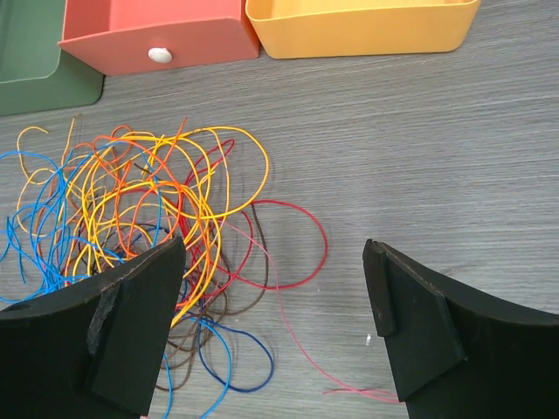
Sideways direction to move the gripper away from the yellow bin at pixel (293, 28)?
Left
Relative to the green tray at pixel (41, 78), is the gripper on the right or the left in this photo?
Right
